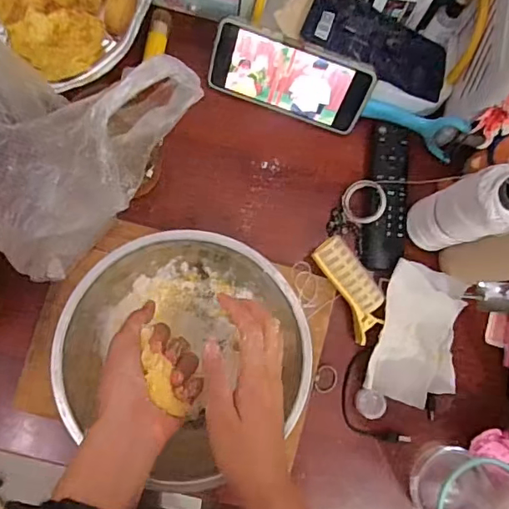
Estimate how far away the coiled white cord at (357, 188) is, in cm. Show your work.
Edge pixels: (340, 203), (387, 203)
Real size parallel to the image plane: about 5.1 cm
Apparent size = 387 - 340 = 47 px
Focal length: about 500 px
Distance = focal length * real size / apparent size = 500 * 5.1 / 47 = 54.3 cm
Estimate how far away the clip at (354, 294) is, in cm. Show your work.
Edge pixels: (328, 238), (373, 326)
Real size parallel to the image plane: about 10.4 cm
Apparent size = sqrt((373 - 328)^2 + (326 - 238)^2) = 99 px
Distance = focal length * real size / apparent size = 500 * 10.4 / 99 = 52.5 cm
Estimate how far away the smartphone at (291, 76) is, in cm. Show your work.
Edge pixels: (212, 49), (366, 104)
Real size parallel to the image plane: about 17.2 cm
Apparent size = sqrt((366 - 212)^2 + (104 - 49)^2) = 164 px
Distance = focal length * real size / apparent size = 500 * 17.2 / 164 = 52.4 cm
